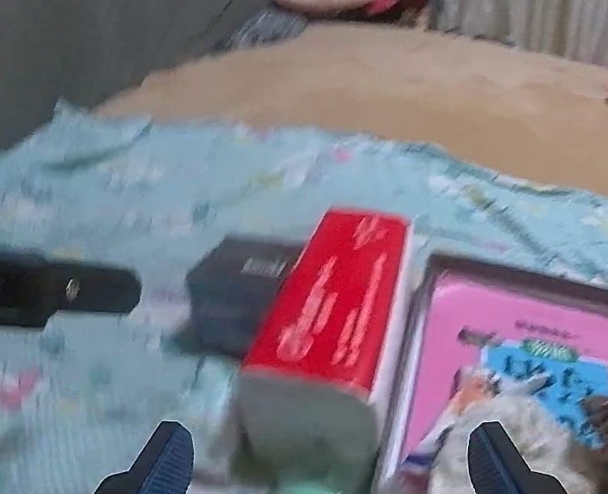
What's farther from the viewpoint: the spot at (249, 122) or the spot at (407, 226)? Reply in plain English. Farther: the spot at (249, 122)
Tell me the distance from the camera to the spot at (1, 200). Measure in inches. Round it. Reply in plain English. 22 in or so.
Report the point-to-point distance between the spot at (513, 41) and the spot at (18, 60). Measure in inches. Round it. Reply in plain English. About 105 in, straight-line.
